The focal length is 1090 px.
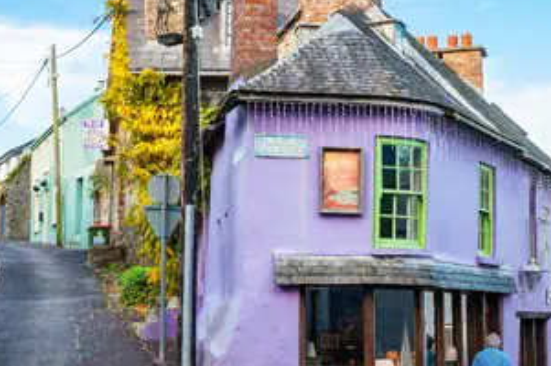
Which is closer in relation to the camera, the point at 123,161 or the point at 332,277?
the point at 332,277

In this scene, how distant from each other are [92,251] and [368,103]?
61.1 ft

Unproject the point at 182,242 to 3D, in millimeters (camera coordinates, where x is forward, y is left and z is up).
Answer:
(19493, 1646, -1053)

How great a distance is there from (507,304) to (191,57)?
25.0ft

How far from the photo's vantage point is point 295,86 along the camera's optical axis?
53.4ft

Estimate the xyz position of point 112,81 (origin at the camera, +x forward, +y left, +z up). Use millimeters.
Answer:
(29533, 4344, 2720)

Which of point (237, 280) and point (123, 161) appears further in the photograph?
point (123, 161)

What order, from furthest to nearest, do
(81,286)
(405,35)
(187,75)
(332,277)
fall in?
(81,286) > (405,35) > (187,75) > (332,277)

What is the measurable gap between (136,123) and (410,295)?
12.6 metres

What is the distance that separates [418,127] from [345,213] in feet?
6.15

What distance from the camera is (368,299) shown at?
52.9ft

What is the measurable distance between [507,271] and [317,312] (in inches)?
230

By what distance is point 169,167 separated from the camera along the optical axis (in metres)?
26.9

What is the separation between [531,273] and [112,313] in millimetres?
9063

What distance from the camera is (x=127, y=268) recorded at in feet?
98.6

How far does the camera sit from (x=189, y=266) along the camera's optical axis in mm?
18888

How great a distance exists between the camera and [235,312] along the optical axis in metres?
16.3

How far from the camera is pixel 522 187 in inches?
875

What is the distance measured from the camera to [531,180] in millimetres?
23056

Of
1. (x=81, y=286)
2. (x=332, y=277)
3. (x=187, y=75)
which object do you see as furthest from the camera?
(x=81, y=286)

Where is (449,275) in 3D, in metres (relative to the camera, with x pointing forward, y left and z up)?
(17.14, -2.75, -1.46)

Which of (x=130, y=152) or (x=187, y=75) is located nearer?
(x=187, y=75)

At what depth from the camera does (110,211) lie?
3747 centimetres
